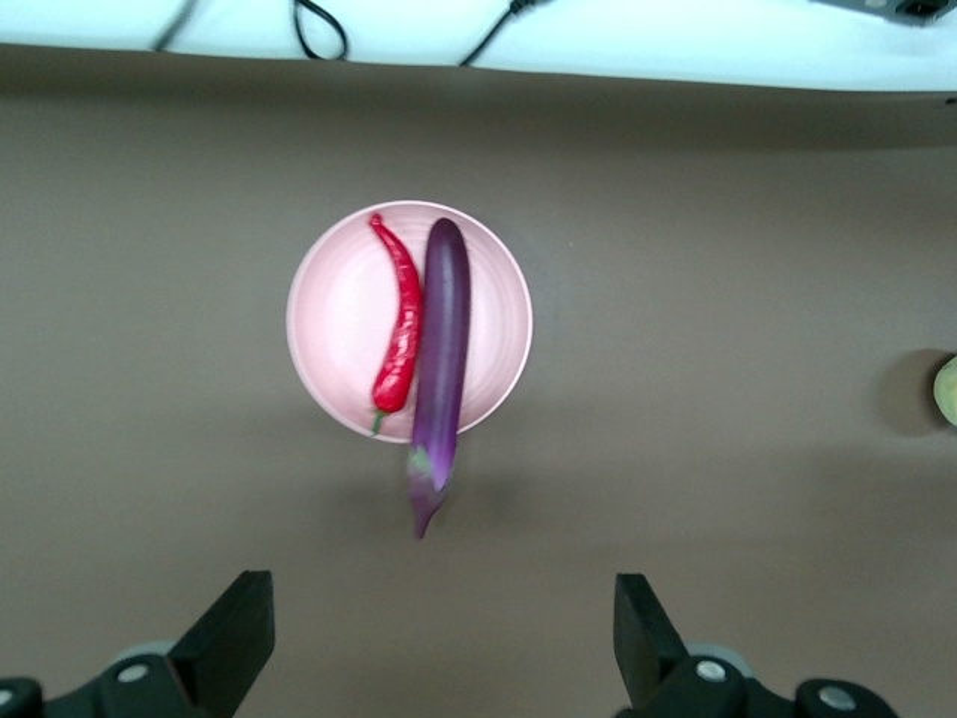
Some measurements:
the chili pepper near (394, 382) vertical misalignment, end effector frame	0.9 in up
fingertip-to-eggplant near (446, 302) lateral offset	0.7 in left
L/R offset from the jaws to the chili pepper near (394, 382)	2.4 in left
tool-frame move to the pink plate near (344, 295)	4.2 in left, then 3.6 in up, then 13.0 in forward
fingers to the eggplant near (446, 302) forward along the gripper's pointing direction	11.5 in
